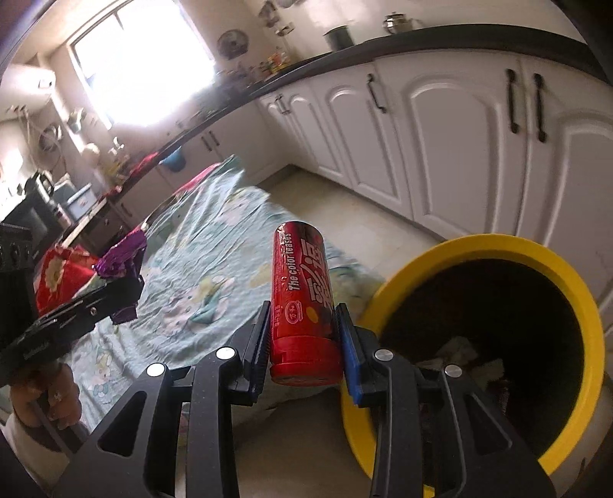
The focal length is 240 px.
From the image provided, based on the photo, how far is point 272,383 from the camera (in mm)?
172

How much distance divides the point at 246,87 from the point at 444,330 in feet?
7.28

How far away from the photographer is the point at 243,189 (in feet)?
1.41

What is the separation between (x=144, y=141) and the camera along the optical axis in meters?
1.62

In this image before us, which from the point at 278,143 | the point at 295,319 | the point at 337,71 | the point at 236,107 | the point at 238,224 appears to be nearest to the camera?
the point at 295,319

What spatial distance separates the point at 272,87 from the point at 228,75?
104.7 centimetres

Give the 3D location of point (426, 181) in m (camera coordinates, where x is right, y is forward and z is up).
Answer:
(0.374, 0.630, 0.218)

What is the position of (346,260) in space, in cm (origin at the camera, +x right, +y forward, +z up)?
(4.4, 24.5, -0.9)

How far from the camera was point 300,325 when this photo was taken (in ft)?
0.31

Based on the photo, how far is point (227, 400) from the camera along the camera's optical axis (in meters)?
0.06

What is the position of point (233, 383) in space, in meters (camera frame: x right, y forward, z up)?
(-0.024, 0.067, -0.044)

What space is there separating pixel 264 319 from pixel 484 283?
0.27 metres

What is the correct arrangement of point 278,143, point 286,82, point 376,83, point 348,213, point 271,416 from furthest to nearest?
point 278,143
point 348,213
point 286,82
point 376,83
point 271,416

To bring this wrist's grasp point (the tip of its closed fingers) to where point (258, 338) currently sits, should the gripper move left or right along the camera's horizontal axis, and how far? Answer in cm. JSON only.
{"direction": "left", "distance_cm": 1.9}

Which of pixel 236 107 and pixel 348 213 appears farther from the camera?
pixel 236 107

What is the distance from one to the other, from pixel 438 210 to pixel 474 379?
1.815 feet

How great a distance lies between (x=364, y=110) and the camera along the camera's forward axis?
649mm

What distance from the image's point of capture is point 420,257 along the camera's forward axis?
0.23m

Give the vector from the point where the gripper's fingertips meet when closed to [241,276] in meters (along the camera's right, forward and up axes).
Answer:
(-0.072, 0.129, 0.008)

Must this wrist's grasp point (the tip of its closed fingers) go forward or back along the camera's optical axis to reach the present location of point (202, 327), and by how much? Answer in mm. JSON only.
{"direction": "forward", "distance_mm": 97}

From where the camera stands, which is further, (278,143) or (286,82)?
(278,143)

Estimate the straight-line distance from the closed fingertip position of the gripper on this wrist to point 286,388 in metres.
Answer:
0.10

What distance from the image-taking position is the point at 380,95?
540 millimetres

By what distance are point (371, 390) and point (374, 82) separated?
71.3 centimetres

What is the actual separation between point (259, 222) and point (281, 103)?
3.696 feet

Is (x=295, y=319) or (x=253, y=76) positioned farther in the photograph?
(x=253, y=76)

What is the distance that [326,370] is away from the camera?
0.275ft
